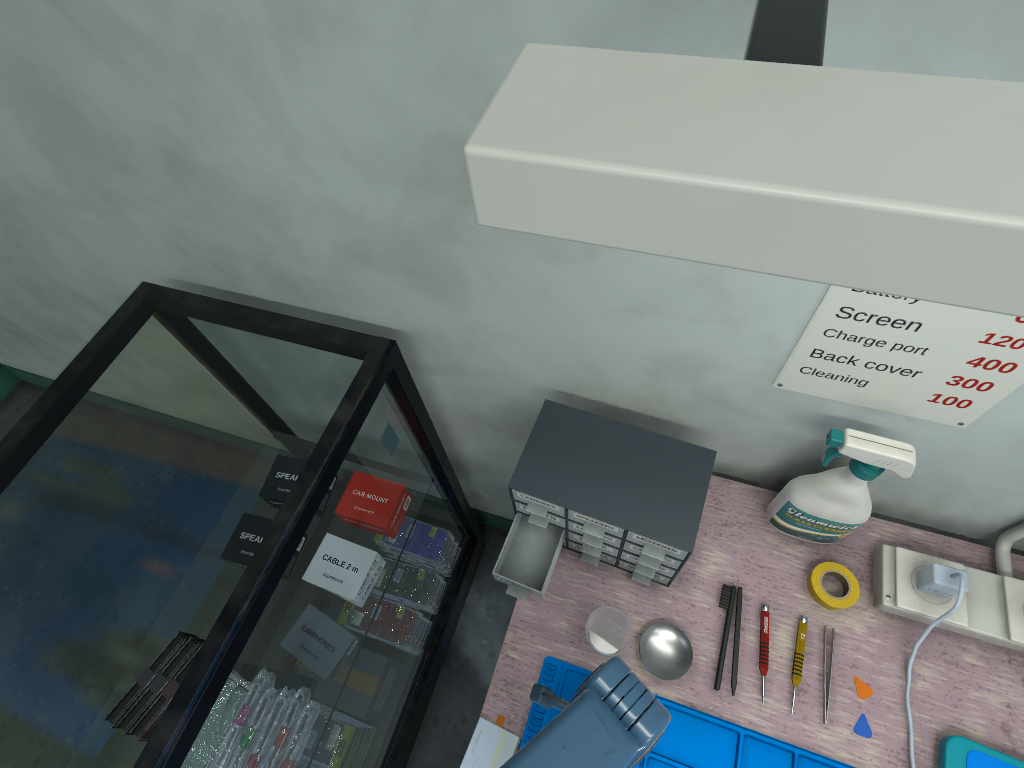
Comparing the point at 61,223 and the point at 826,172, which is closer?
the point at 826,172

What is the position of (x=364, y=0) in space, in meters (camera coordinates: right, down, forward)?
(-0.120, -0.312, 0.446)

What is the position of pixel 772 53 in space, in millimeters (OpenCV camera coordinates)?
(71, -90, 149)

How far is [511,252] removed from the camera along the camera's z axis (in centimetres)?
63.6

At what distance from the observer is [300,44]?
49.9 centimetres

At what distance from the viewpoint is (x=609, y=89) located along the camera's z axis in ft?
0.453

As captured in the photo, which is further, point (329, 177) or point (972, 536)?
point (972, 536)

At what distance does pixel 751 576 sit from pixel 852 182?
809 millimetres

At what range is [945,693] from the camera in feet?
2.310

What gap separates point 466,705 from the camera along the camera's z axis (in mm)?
1399

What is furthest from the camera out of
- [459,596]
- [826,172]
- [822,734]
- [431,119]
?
[459,596]

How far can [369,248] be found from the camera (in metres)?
0.718

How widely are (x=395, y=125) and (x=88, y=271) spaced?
2.941 feet

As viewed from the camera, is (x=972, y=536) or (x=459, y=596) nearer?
(x=972, y=536)

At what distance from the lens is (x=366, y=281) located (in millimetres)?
785

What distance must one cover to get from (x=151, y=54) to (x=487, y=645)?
1.412 meters

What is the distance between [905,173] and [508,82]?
0.095 meters

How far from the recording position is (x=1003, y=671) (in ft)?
2.333

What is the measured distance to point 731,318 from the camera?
60.8 cm

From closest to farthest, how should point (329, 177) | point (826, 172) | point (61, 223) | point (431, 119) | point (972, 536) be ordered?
point (826, 172) < point (431, 119) < point (329, 177) < point (972, 536) < point (61, 223)

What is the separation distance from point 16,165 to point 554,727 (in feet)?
3.515

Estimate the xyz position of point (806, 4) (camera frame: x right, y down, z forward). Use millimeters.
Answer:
(86, -111, 161)

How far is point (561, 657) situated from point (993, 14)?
0.777 meters
